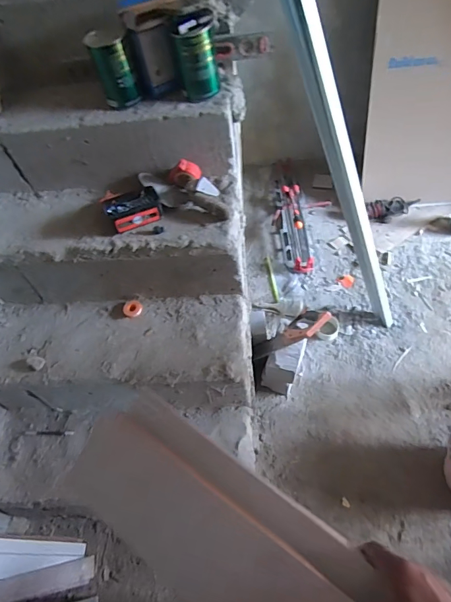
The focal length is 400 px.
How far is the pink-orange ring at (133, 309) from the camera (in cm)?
119.5
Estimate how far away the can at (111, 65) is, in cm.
99.6
